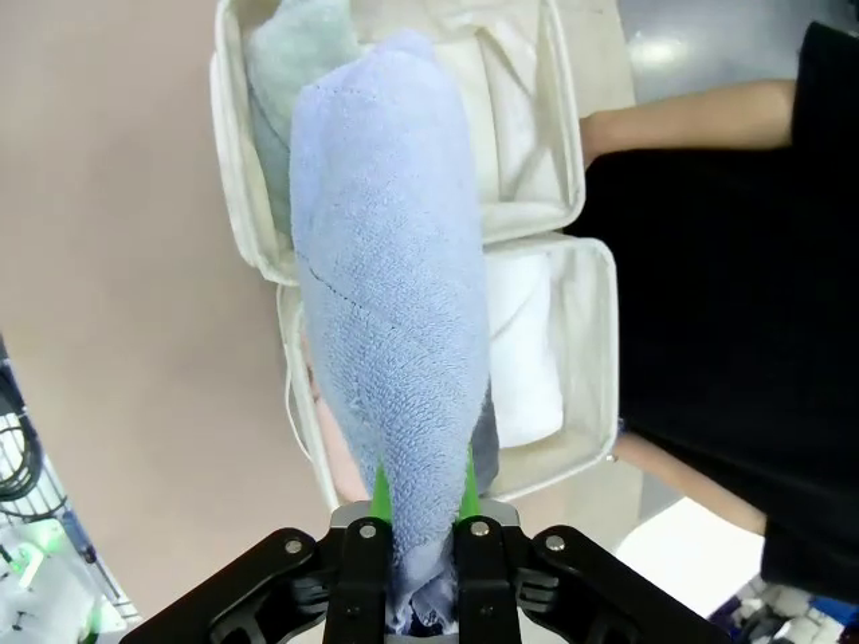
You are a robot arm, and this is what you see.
the periwinkle towel @ (385, 211) width, estimated - 0.056m.
lens-to-periwinkle towel @ (385, 211) distance - 0.150m.
